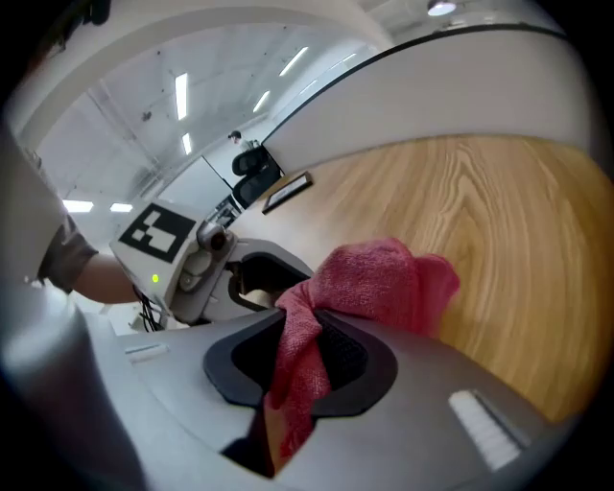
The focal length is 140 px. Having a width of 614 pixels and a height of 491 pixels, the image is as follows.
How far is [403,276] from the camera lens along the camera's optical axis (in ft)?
0.296

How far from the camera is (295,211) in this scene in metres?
0.381

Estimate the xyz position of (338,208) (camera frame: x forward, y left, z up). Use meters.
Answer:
(0.274, -0.064, 0.061)

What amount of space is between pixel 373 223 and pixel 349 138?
422mm

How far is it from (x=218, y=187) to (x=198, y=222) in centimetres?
273.7

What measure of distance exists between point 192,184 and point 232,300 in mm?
2842

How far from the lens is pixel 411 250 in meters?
0.136

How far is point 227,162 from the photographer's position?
482.1 centimetres

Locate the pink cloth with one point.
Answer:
(376, 281)

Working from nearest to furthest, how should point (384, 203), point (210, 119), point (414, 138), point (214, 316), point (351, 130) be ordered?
point (214, 316) < point (384, 203) < point (414, 138) < point (351, 130) < point (210, 119)

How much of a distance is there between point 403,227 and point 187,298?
0.803 feet

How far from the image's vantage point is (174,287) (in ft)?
0.314

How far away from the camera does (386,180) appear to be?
247 millimetres

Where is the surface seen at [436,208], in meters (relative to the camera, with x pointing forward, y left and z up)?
(0.145, -0.169, 0.040)

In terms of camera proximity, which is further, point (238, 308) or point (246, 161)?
point (246, 161)

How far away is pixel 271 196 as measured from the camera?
0.598m

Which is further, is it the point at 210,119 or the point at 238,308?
the point at 210,119

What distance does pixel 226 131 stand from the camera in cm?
439.2
